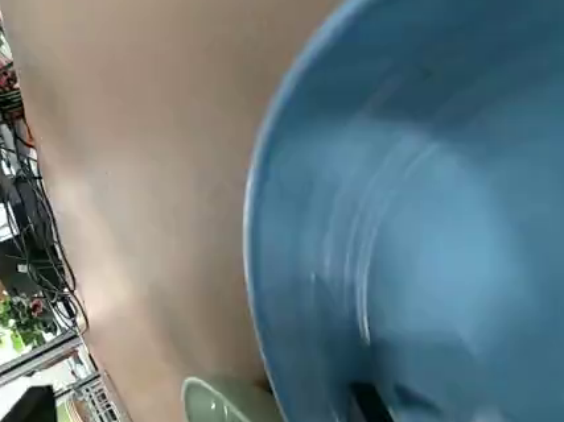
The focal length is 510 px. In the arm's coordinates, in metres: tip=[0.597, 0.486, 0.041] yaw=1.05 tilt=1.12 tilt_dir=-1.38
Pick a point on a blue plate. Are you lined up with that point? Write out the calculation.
Blue plate: at (470, 224)
Where the gripper would land, going straight down: (324, 322)
Offset right in the image ≈ 0.033 m
Offset up in the image ≈ 0.072 m
Image right, in the arm's axes = (cos(yaw), sin(yaw)) = (cos(1.05), sin(1.05)) = (0.498, 0.867)
Image up, in the arm's axes = (-sin(yaw), cos(yaw)) = (-0.867, 0.498)
Move = offset right · image right + offset up · image up = 0.033 · (0.498, 0.867) + 0.072 · (-0.867, 0.498) = (-0.046, 0.064) m
Target = tip + move = (0.597, 0.486) + (-0.046, 0.064) = (0.551, 0.550) m
Distance to move = √((-0.046)² + 0.064²) = 0.079 m
Lined up (within 0.02 m)? 0.079 ≥ 0.02, so no
